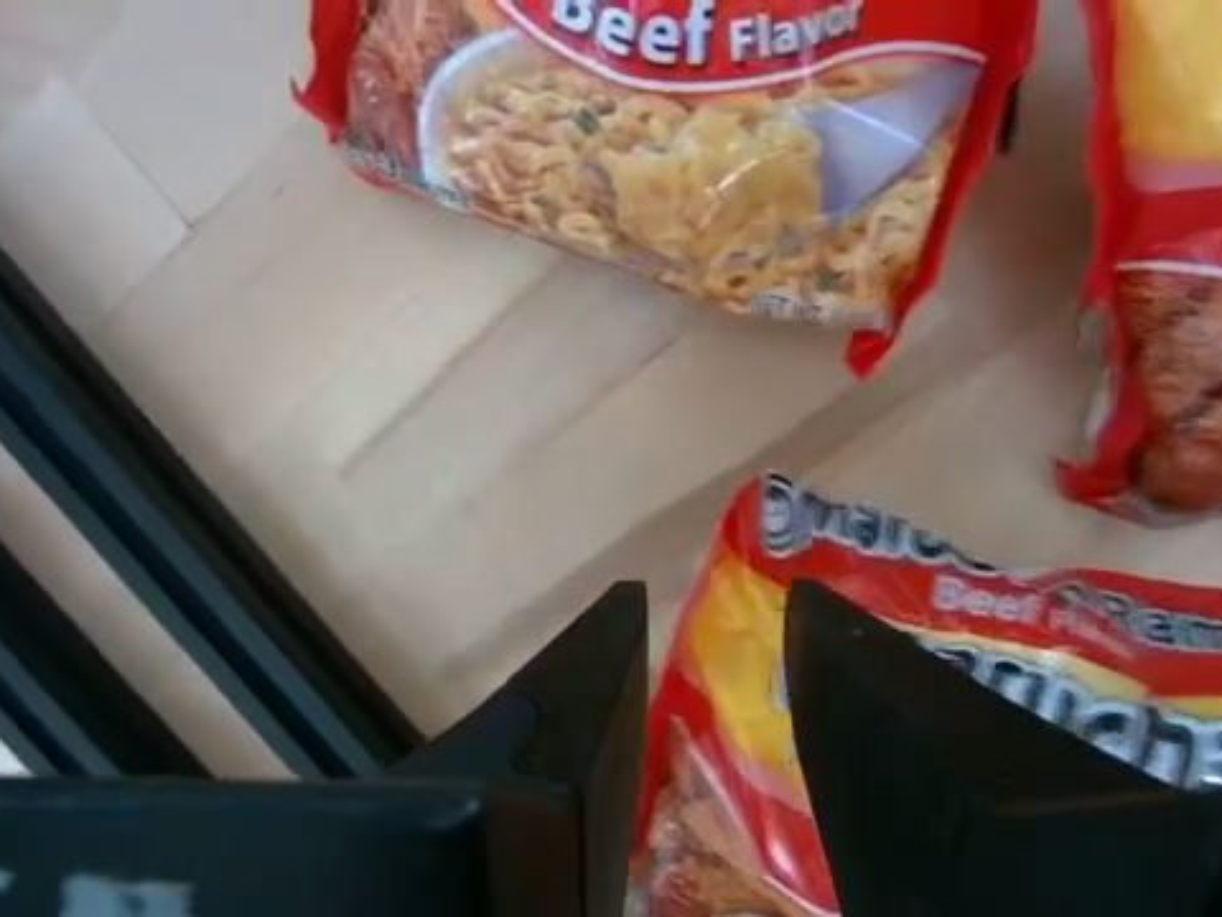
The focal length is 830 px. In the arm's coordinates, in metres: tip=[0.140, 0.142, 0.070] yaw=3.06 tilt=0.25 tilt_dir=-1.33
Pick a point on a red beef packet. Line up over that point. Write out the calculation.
Red beef packet: pixel (1164, 676)
Where the gripper would land: (710, 509)
Error right in the picture ≈ 0.074 m
Error up in the picture ≈ -0.017 m
Picture right, in the arm's axes = (cos(yaw), sin(yaw)) = (cos(3.06), sin(3.06)) = (-0.997, 0.082)
Picture up, in the arm's axes = (-sin(yaw), cos(yaw)) = (-0.082, -0.997)
Move = error right × picture right + error up × picture up = 0.074 × (-0.997, 0.082) + (-0.017) × (-0.082, -0.997) = (-0.072, 0.023) m
New position = tip + move = (0.140, 0.142) + (-0.072, 0.023) = (0.068, 0.165) m
Distance to move = √((-0.072)² + 0.023²) = 0.076 m
Lined up already (within 0.02 m)? 0.076 ≥ 0.02, so no
